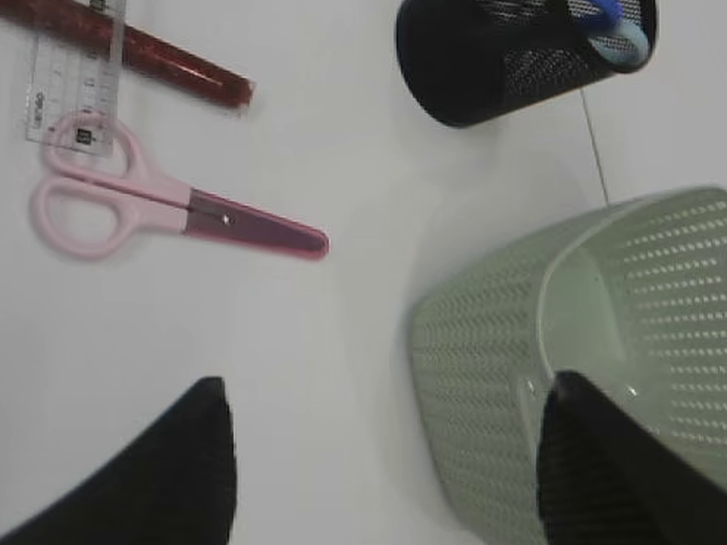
How much larger is the depth of the basket at column 610, row 360 than that of the spot at pixel column 370, row 166? [mm]
Answer: Close to 99 mm.
What's the camera depth reading for the scissors at column 162, row 207? [mm]
Answer: That's 278 mm.
Compare the spot at pixel column 511, row 296 with the spot at pixel column 720, row 451: which one is closer to the camera?
Answer: The spot at pixel column 511, row 296 is closer to the camera.
